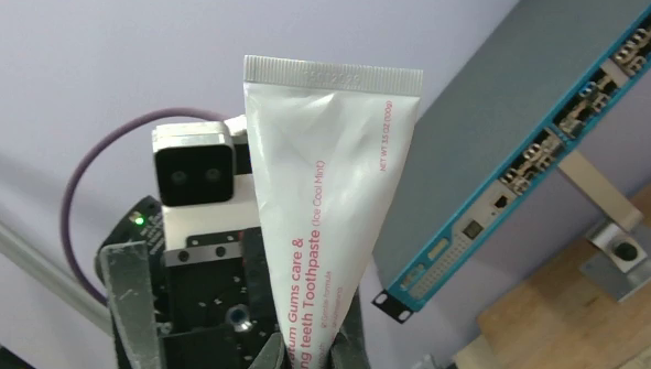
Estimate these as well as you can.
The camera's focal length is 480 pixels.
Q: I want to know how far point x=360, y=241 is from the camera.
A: 0.131 m.
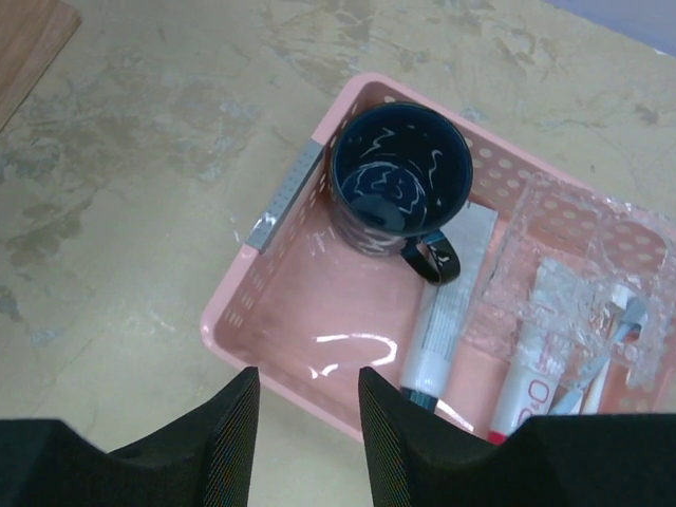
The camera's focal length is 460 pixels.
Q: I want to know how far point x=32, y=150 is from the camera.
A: 0.356 m.
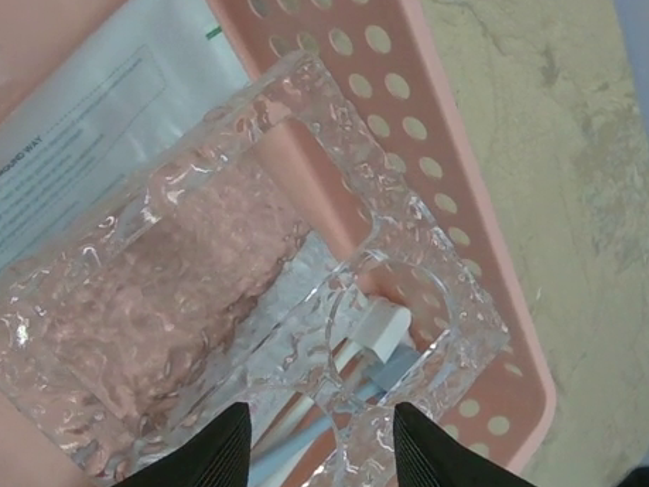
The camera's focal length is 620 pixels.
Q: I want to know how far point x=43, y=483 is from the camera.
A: 0.210 m.
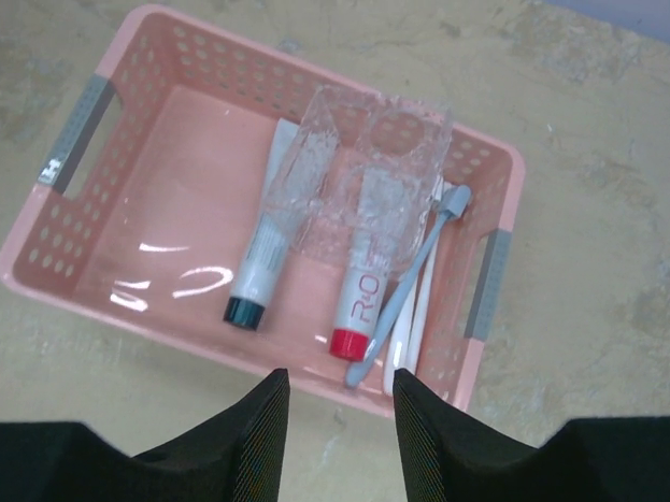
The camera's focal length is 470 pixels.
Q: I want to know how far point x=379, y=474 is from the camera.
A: 0.355 m.
